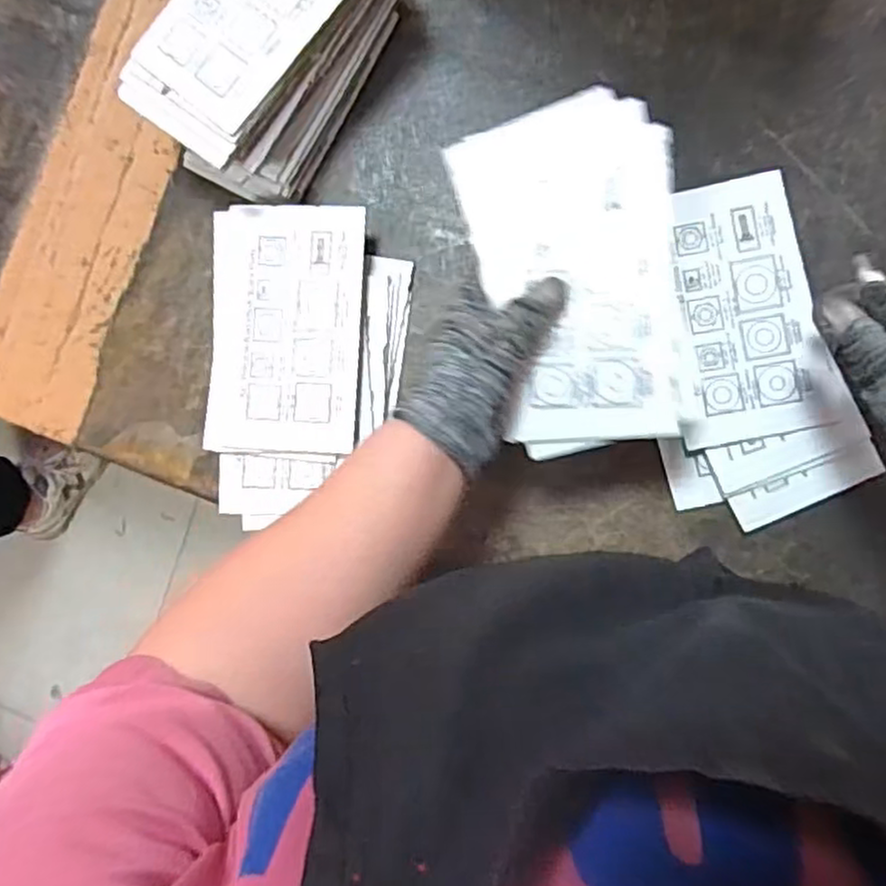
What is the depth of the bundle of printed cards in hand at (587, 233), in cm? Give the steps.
Edge pixels: (558, 100), (636, 440)
Physical size: about 19.2 cm
Size in the image = sqrt((636 - 558)^2 + (440 - 100)^2) = 349 px
Focal length: about 720 px
Distance from the camera = focal length * physical size / size in the image = 720 * 19.2 / 349 = 39.6 cm
